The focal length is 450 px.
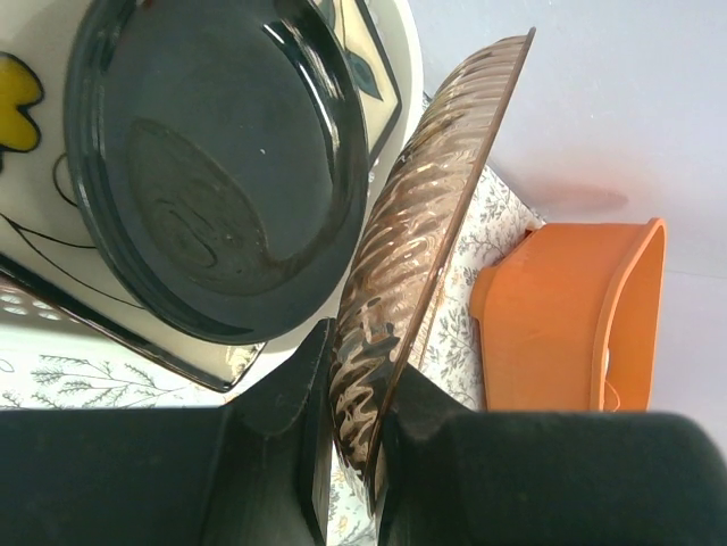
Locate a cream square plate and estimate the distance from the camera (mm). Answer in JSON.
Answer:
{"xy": [28, 193], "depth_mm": 143}

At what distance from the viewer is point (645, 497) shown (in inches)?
1.18

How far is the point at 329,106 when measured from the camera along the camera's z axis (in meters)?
0.212

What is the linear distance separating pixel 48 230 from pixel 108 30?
0.067 m

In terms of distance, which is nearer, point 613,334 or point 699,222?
point 699,222

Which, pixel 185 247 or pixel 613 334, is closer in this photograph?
pixel 185 247

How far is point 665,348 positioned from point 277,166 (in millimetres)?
850

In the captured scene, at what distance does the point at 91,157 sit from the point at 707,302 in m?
0.939

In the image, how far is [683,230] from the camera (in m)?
0.623

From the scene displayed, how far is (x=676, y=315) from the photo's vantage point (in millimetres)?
787

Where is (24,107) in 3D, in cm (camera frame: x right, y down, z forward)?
(-10.6, -5.4, 14.1)

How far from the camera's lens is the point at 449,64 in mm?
403

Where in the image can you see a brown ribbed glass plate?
(432, 193)

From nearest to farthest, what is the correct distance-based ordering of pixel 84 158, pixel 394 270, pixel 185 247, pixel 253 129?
pixel 394 270 → pixel 84 158 → pixel 185 247 → pixel 253 129

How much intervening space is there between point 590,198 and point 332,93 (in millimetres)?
524

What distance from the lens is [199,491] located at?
31 millimetres

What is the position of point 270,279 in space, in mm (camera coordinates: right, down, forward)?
(-36, 1, 194)

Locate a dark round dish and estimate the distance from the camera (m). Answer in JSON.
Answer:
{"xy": [216, 159], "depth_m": 0.173}

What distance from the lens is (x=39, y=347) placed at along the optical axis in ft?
0.767

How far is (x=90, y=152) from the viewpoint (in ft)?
0.420
